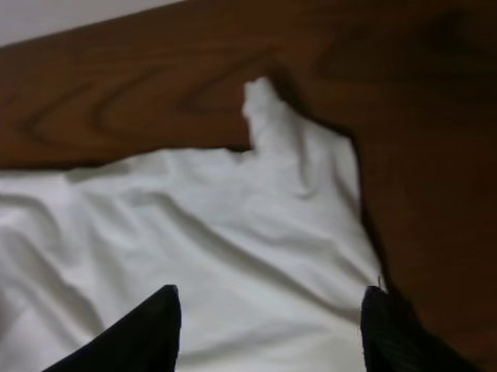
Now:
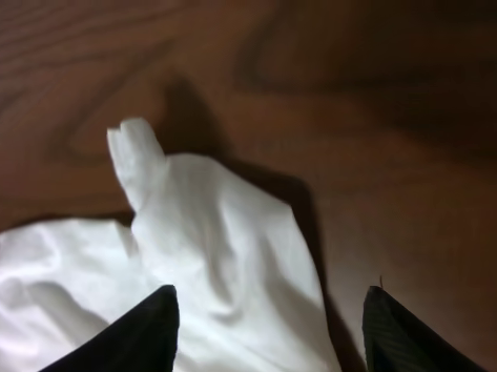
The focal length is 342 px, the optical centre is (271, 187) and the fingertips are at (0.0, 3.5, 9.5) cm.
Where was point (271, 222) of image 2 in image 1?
[337, 143]
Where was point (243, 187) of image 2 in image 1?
[319, 127]
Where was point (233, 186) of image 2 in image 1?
[313, 126]
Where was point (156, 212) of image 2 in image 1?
[275, 126]
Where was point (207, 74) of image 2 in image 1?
[299, 65]
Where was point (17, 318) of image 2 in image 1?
[133, 215]
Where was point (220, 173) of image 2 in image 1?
[304, 120]
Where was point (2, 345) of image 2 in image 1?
[113, 238]
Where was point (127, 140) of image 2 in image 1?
[260, 87]
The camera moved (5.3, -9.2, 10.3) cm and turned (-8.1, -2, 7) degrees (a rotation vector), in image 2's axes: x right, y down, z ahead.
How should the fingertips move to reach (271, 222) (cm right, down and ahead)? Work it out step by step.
Same point in image 1: (337, 143)
Lens distortion: small
With the camera's turn undone = (337, 143) rotated by (8.1, 2, -7) degrees = (343, 83)
Parallax in y = 83 − 222 = -139 px
Pixels from centre = 83 − 187 = -104 px
Depth = (focal length × move down − pixels from centre × move ahead) / parallax = (342 × (-9.2) − (-104) × 10.3) / (-139) = (-3146.4 − (-1071.2)) / (-139) = -2075.2 / (-139) = 14.9 cm
Right of the camera = (x − centre x) × depth / focal length = (271 − 271) × 14.9 / 342 = 0.0 cm
Down from the camera = (y − centre y) × depth / focal length = (222 − 187) × 14.9 / 342 = 1.5 cm
From the fingertips = (right, down, depth) − fingertips = (0.0, 1.5, 14.9) − (0.0, 3.5, 9.5) = (0.0, -2.0, 5.4) cm
Would closing now pinch that exact spot? no
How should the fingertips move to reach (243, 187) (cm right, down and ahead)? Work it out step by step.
Same point in image 1: (319, 127)
Lens distortion: small
With the camera's turn undone = (319, 127) rotated by (8.1, 2, -7) degrees = (322, 69)
Parallax in y = 69 − 187 = -118 px
Pixels from centre = 69 − 187 = -118 px
Depth = (focal length × move down − pixels from centre × move ahead) / parallax = (342 × (-9.2) − (-118) × 10.3) / (-118) = (-3146.4 − (-1215.4)) / (-118) = -1931 / (-118) = 16.4 cm
Right of the camera = (x − centre x) × depth / focal length = (243 − 271) × 16.4 / 342 = -1.3 cm
Down from the camera = (y − centre y) × depth / focal length = (187 − 187) × 16.4 / 342 = 0.0 cm
From the fingertips = (right, down, depth) − fingertips = (-1.3, 0.0, 16.4) − (0.0, 3.5, 9.5) = (-1.3, -3.5, 6.9) cm
Would closing now pinch that exact spot? no
